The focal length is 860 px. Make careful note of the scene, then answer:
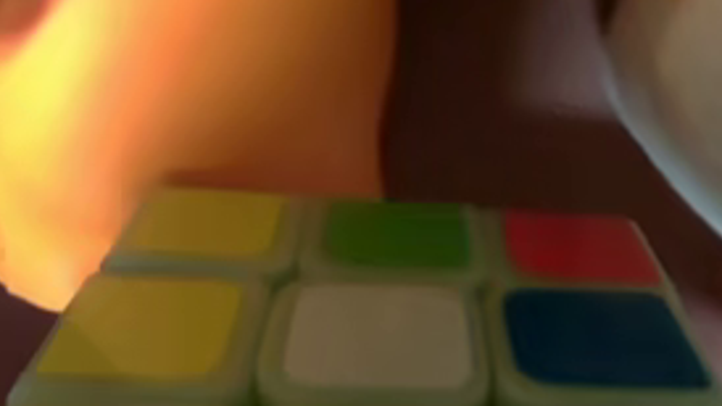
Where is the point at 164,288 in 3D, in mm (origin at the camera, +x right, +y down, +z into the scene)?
(-19, 8, 86)

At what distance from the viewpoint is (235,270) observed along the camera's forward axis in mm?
88

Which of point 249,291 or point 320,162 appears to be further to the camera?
point 320,162

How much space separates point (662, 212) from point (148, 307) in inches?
4.05

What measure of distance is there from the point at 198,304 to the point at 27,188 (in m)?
0.04

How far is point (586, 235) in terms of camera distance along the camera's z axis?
0.309 feet

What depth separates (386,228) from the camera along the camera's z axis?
0.10m

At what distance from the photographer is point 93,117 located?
99 millimetres

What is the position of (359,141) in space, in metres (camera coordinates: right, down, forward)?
(0.000, -0.008, 0.117)

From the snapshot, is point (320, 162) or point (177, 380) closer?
point (177, 380)

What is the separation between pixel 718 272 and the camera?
0.16m

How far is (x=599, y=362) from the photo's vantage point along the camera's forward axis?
3.00 inches

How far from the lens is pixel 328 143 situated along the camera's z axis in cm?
11.2

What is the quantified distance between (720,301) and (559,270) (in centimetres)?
8.5

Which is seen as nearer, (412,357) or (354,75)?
(412,357)

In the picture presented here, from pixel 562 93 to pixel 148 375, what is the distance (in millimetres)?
95

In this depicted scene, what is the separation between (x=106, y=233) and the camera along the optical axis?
10.9 centimetres

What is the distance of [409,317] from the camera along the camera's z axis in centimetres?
8.1

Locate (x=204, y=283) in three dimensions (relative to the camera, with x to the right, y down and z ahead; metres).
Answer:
(-0.016, 0.008, 0.087)
